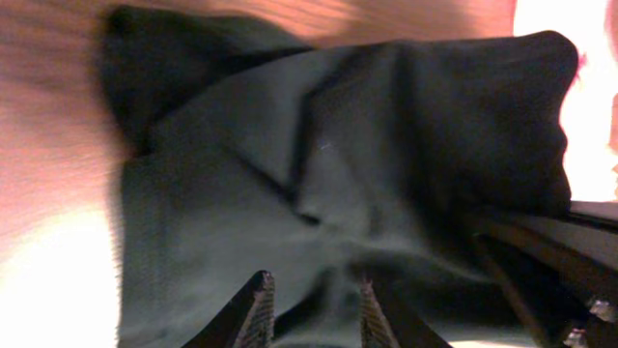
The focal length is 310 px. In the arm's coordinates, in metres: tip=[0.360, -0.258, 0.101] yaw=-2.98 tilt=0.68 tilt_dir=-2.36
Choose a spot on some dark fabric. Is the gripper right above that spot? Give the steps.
Dark fabric: pixel (319, 150)
Going straight down, the gripper lands at: (213, 220)
Error right in the picture ≈ 0.062 m
Error up in the picture ≈ 0.040 m
Picture right, in the arm's axes = (cos(yaw), sin(yaw)) = (cos(-2.98), sin(-2.98)) = (-0.987, -0.161)
Picture up, in the arm's axes = (-sin(yaw), cos(yaw)) = (0.161, -0.987)
Move = error right × picture right + error up × picture up = 0.062 × (-0.987, -0.161) + 0.040 × (0.161, -0.987) = (-0.055, -0.049) m
Goal = tip + move = (0.360, -0.258) + (-0.055, -0.049) = (0.305, -0.307) m
Length of the move = √((-0.055)² + (-0.049)²) = 0.074 m
Lined up (within 0.02 m)? 0.074 ≥ 0.02, so no
